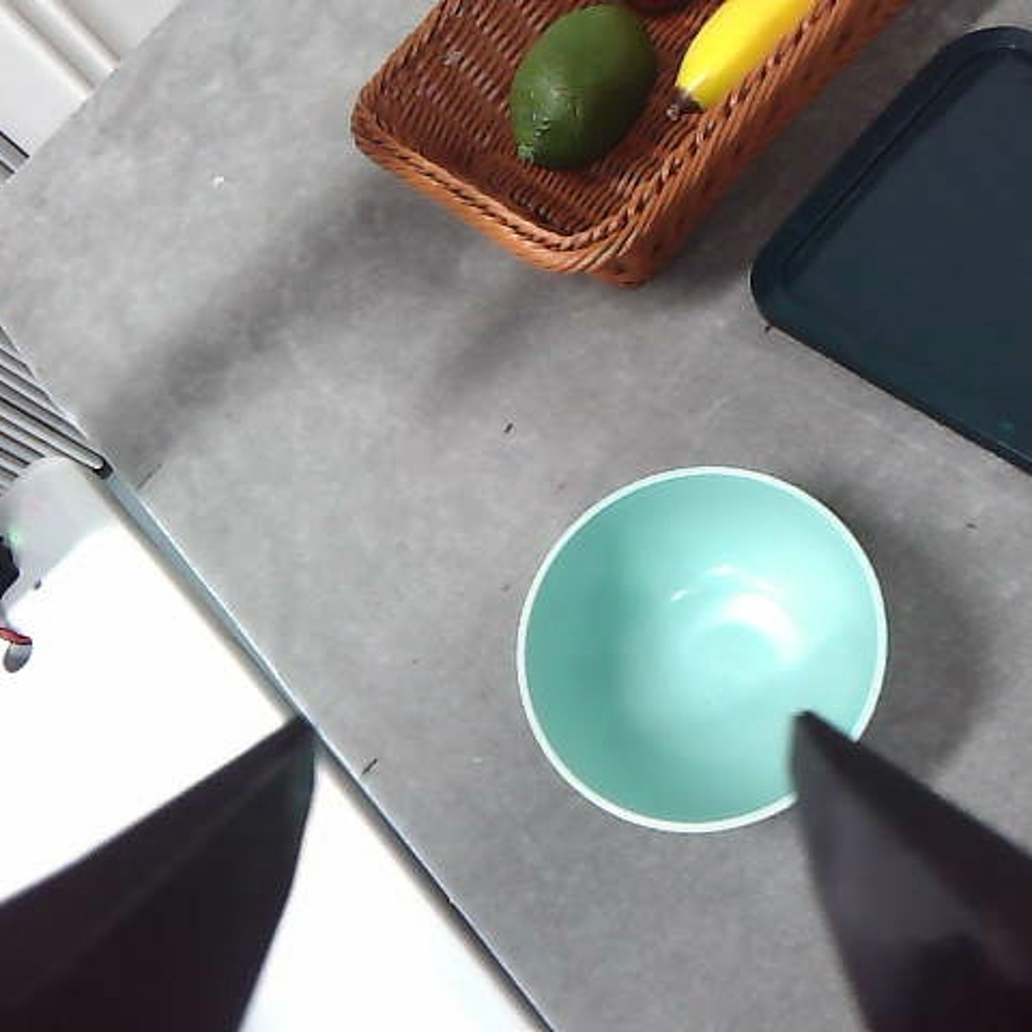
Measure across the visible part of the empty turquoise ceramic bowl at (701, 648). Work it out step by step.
Actual span ≈ 11.9 cm
Edges: (565, 780), (831, 514)
Span in the image = √((831 - 565)² + (780 - 514)²) = 376 px
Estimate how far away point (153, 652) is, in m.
0.47
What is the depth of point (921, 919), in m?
0.09
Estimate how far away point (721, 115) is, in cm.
38.1
